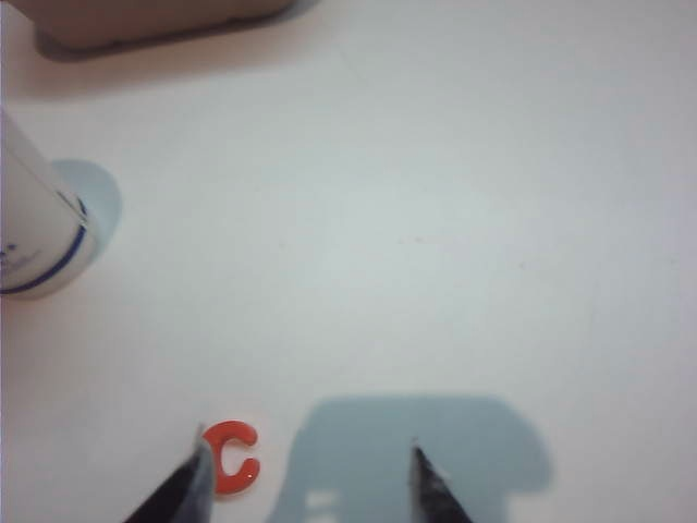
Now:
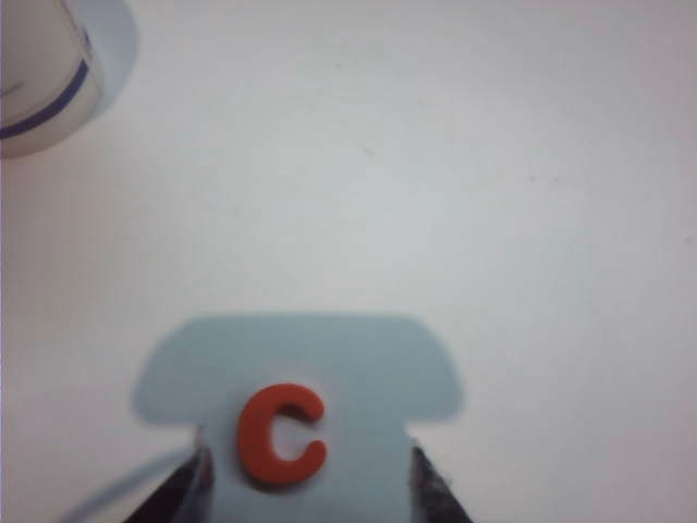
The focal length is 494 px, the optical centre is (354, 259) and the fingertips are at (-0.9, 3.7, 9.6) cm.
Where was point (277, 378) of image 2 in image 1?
[225, 418]
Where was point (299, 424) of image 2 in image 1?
[239, 449]
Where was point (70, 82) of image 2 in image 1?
[71, 243]
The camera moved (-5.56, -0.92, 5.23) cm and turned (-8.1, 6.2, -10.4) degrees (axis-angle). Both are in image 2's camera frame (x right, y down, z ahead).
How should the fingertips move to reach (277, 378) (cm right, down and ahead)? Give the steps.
Match in image 1: (225, 418)
Lens distortion: small
Corrected for the turn = (225, 418) rotated by (8.1, -6.2, 10.4) degrees = (150, 318)
Disparity in x = 150 − 277 = -127 px
Pixels from centre = 150 − 354 = -204 px
Depth = (focal length × move right − pixels from centre × move ahead) / disparity = (494 × (-5.56) − (-204) × 5.23) / (-127) = (-2746.64 − (-1066.92)) / (-127) = -1679.72 / (-127) = 13.2 cm
Right of the camera = (x − centre x) × depth / focal length = (277 − 354) × 13.2 / 494 = -2.1 cm
Down from the camera = (y − centre y) × depth / focal length = (378 − 259) × 13.2 / 494 = 3.2 cm
From the fingertips = (right, down, depth) − fingertips = (-2.1, 3.2, 13.2) − (-0.9, 3.7, 9.6) = (-1.2, -0.5, 3.6) cm
Between the fingers? no
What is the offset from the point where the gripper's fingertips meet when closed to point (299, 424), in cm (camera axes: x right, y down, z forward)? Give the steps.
Match in image 1: (239, 449)
Lens distortion: small
Corrected for the turn = (239, 449) rotated by (8.1, -6.2, 10.4) degrees = (161, 350)
Disparity in x = 161 − 299 = -138 px
Pixels from centre = 161 − 354 = -193 px
Depth = (focal length × move right − pixels from centre × move ahead) / disparity = (494 × (-5.56) − (-193) × 5.23) / (-138) = (-2746.64 − (-1009.39)) / (-138) = -1737.25 / (-138) = 12.6 cm
Right of the camera = (x − centre x) × depth / focal length = (299 − 354) × 12.6 / 494 = -1.4 cm
Down from the camera = (y − centre y) × depth / focal length = (424 − 259) × 12.6 / 494 = 4.2 cm
From the fingertips = (right, down, depth) − fingertips = (-1.4, 4.2, 12.6) − (-0.9, 3.7, 9.6) = (-0.5, 0.5, 3.0) cm
Between the fingers? no
